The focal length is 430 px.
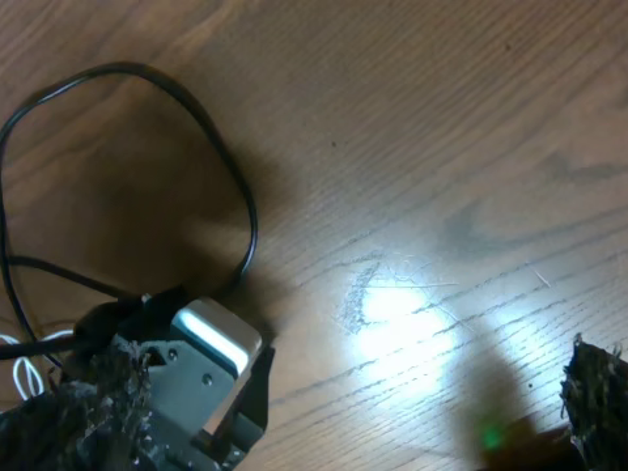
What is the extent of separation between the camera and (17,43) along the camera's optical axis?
0.305 meters

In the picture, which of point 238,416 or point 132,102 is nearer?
point 238,416

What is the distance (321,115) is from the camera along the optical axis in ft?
0.905

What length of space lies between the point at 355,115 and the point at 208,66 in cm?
10.2

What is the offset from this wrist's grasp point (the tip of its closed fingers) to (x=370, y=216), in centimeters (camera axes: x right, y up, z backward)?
(3.3, 4.7, -19.4)

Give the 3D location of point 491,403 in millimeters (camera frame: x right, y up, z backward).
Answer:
(134, -127, -311)

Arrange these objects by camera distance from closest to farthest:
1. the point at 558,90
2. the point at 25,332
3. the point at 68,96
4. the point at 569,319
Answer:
the point at 558,90 → the point at 569,319 → the point at 68,96 → the point at 25,332

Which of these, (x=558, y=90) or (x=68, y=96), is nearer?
(x=558, y=90)

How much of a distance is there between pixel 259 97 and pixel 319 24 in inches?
2.34

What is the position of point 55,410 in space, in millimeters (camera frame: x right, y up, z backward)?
(-44, -30, -76)

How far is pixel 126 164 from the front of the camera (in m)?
0.315

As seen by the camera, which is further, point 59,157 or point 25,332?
point 25,332

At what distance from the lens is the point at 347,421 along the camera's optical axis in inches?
13.44

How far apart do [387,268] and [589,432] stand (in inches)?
8.64

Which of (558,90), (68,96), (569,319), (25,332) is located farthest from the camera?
(25,332)

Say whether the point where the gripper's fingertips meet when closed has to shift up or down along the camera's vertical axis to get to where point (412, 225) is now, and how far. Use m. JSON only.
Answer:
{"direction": "up", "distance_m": 0.041}

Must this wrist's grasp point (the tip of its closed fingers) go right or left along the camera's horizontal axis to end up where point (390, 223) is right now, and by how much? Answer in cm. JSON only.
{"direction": "right", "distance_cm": 4.6}

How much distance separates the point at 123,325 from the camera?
0.238 meters

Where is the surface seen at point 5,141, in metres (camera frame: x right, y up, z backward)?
(-0.228, 0.070, -0.330)

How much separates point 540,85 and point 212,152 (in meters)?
0.215

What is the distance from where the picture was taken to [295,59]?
0.269 metres

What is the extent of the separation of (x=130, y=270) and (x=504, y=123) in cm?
29.1

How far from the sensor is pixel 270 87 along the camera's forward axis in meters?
0.277

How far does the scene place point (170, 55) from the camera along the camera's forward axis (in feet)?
0.935

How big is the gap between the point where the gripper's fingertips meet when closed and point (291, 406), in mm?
275

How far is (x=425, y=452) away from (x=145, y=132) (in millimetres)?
323

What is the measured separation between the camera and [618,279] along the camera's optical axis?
0.266m
